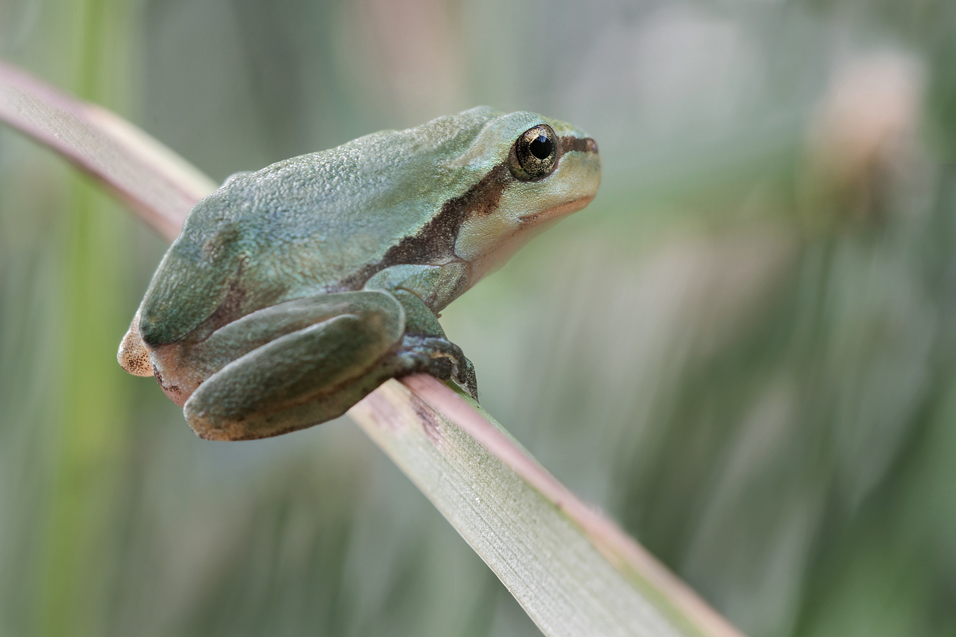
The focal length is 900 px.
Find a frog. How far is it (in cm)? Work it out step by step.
Position in the image: (346, 267)
Edge pixels: (136, 373), (583, 133)
Size in the image = √((583 - 136)² + (373 - 133)²) = 507 px
Physical size ≈ 3.7 cm
Distance = focal length × physical size / size in the image = 900 × 3.7 / 507 = 6.6 cm
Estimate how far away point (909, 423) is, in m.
0.089
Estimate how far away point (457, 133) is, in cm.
7.4
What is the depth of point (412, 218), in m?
0.070
